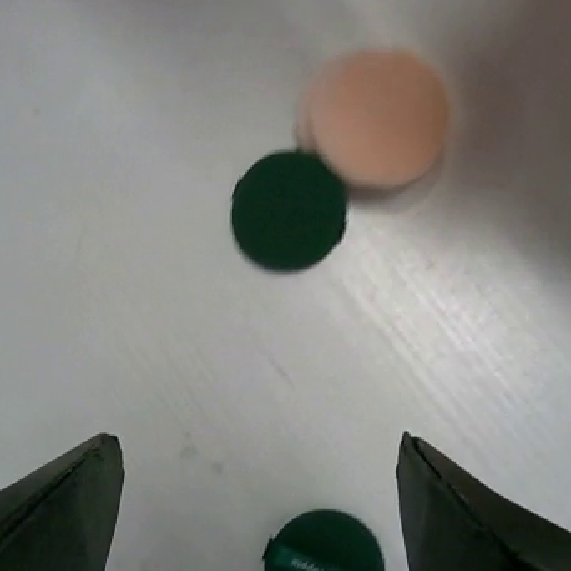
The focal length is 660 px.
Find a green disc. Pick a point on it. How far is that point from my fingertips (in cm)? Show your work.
Where the fingertips would meet: at (258, 451), depth ~ 14.9 cm
Green disc: at (288, 217), depth ~ 29.2 cm
Forward = object depth - fingertip depth = 29.2 - 14.9 = 14.3 cm
Right of the fingertips ~ 0.7 cm
Down from the fingertips ~ -8.8 cm
Total distance = sqrt(forward**2 + right**2 + down**2) = sqrt(14.3**2 + 0.7**2 + (-8.8)**2) = 16.8 cm
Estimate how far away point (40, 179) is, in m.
0.309
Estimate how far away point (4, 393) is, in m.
0.308
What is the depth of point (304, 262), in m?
0.294
